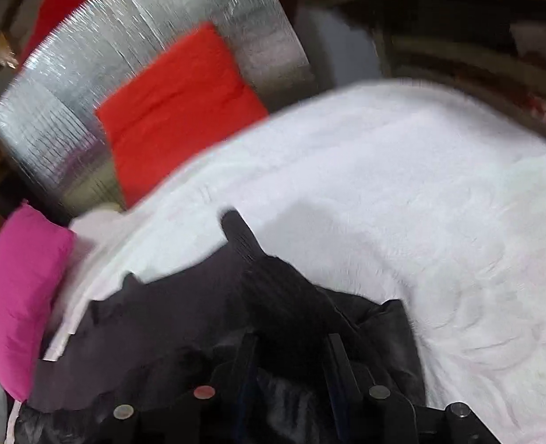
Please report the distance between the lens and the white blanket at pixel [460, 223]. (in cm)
Roughly 17.2 centimeters.

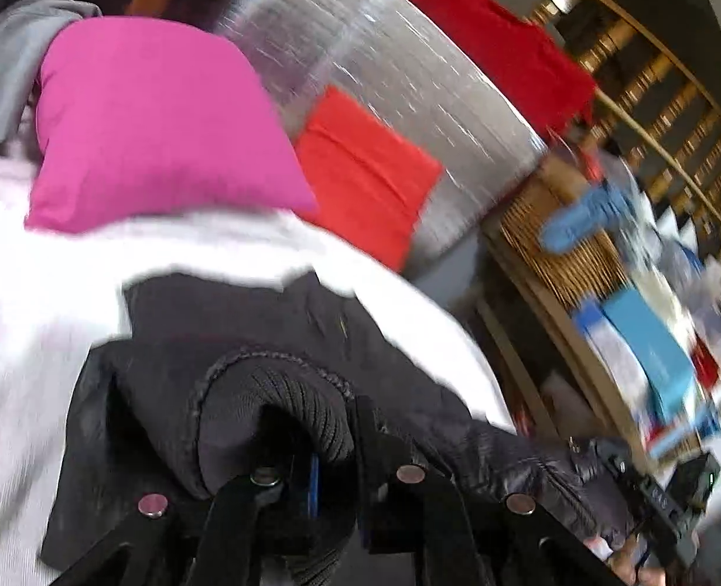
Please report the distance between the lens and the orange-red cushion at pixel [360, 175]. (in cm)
Roughly 86.9 centimeters.

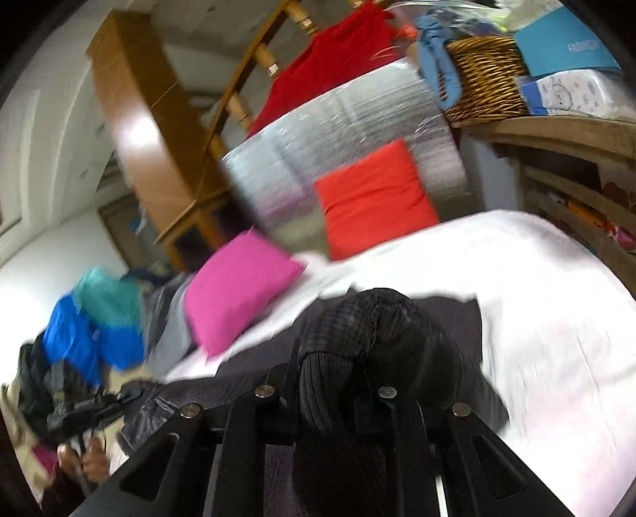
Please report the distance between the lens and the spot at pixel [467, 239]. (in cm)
Roughly 51.3 centimeters.

